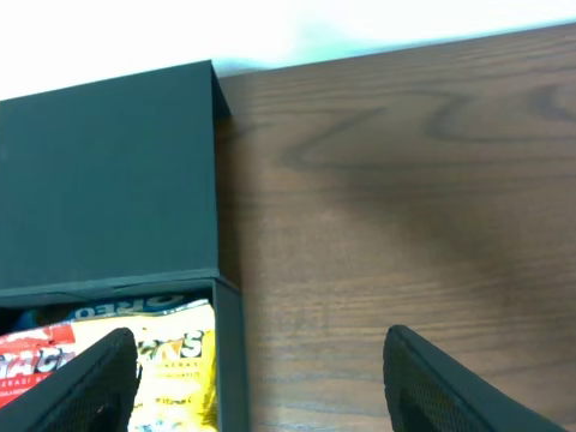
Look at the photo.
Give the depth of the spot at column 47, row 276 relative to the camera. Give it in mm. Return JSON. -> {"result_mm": 273}
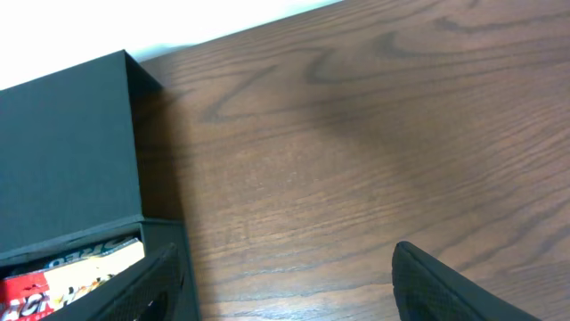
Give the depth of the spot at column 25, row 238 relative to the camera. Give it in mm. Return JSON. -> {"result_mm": 268}
